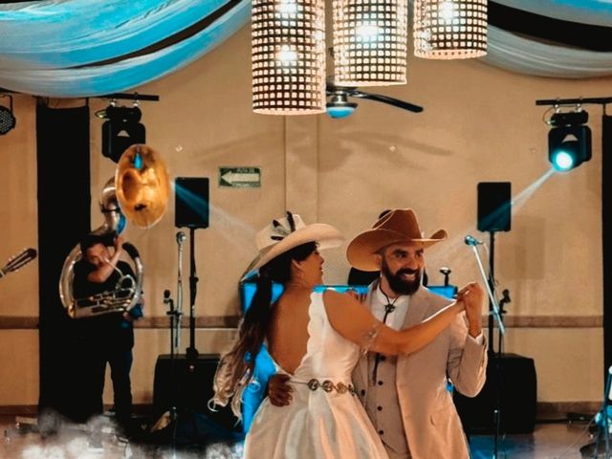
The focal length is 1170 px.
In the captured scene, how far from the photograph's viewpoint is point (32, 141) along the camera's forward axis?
31.7 feet

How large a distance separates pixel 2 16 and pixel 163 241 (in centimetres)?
409

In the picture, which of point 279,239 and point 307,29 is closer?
point 307,29

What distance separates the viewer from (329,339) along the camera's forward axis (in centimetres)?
387

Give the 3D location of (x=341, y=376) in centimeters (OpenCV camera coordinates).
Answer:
(12, 50, 394)

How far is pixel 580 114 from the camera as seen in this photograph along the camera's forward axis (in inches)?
345

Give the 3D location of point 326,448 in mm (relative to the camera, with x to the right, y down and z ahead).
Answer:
(67, 717, 3807)

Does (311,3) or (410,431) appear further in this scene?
(410,431)

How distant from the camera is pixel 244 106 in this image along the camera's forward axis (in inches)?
385

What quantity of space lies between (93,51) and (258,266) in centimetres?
365

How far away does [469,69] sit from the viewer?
32.3ft

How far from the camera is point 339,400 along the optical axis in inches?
154

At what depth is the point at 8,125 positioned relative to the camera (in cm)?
909

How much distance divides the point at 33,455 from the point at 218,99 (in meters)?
3.41

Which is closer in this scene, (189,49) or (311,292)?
(311,292)

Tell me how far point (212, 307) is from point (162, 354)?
0.62m

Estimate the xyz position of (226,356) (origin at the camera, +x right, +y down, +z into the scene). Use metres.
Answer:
(-0.27, 0.44, 4.01)

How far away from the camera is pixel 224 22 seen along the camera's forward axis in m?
8.35

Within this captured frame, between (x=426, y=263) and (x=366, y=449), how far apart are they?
591cm

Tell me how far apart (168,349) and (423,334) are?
6161 millimetres

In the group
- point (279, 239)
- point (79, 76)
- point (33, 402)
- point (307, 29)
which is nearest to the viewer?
point (307, 29)

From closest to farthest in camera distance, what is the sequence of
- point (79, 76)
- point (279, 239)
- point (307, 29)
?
point (307, 29)
point (279, 239)
point (79, 76)

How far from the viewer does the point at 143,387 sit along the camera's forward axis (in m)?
9.80
